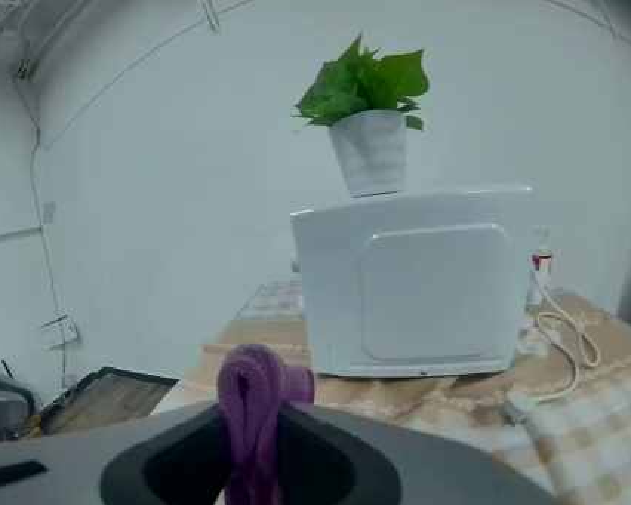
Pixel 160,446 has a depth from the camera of 41 mm.
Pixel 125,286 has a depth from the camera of 1095 mm.
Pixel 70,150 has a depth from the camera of 940 mm.
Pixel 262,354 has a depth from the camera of 88 mm.
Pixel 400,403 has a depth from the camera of 255 mm.
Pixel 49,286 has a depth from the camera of 958 mm.
